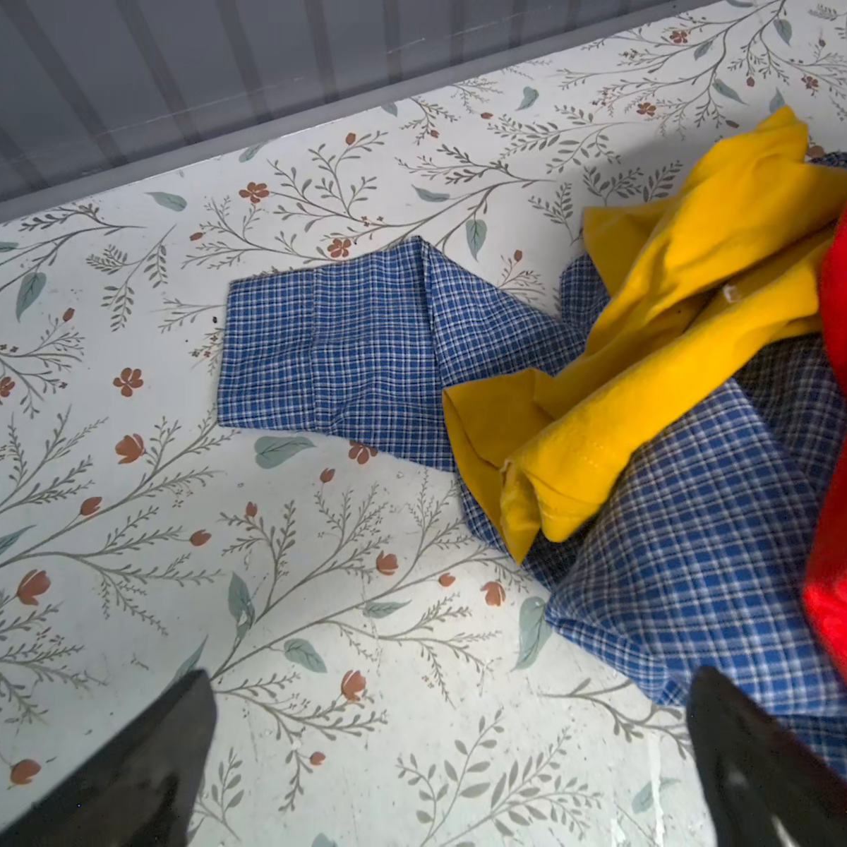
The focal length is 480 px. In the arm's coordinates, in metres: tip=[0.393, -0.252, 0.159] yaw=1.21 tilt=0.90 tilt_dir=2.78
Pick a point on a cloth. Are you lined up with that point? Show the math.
Cloth: pixel (710, 257)
Spot straight below the gripper: (442, 673)
Error right in the image: about 0.104 m
Error up in the image: about 0.138 m
Image right, in the arm's axes = (cos(yaw), sin(yaw)) = (cos(1.21), sin(1.21)) = (0.353, 0.936)
Image up, in the arm's axes = (-sin(yaw), cos(yaw)) = (-0.936, 0.353)
Move = error right * image right + error up * image up = 0.104 * (0.353, 0.936) + 0.138 * (-0.936, 0.353) = (-0.092, 0.146) m
Target = tip + move = (0.393, -0.252) + (-0.092, 0.146) = (0.301, -0.106) m
Distance to move = sqrt((-0.092)^2 + 0.146^2) = 0.173 m
Lined up (within 0.02 m)? 0.173 >= 0.02, so no
